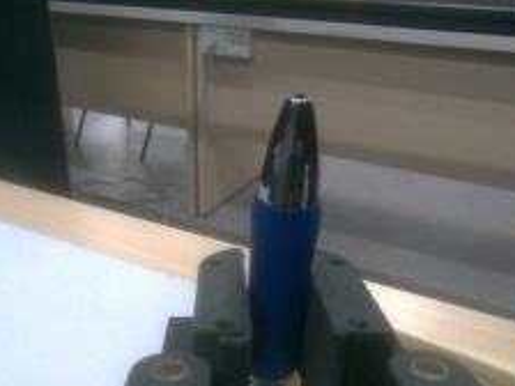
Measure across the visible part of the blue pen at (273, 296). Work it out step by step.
Actual span: about 1.0 cm
Endpoints: (249, 293), (306, 300)
Span in the image = sqrt((306 - 249)^2 + (300 - 293)^2) = 57 px
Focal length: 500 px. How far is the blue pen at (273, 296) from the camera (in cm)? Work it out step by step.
Distance = focal length * actual span / span in the image = 500 * 1.0 / 57 = 8.8 cm
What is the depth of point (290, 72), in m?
1.521
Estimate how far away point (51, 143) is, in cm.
140.5
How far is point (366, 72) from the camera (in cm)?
143.4
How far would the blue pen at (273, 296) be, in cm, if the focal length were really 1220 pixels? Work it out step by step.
Distance = focal length * actual span / span in the image = 1220 * 1.0 / 57 = 21.4 cm
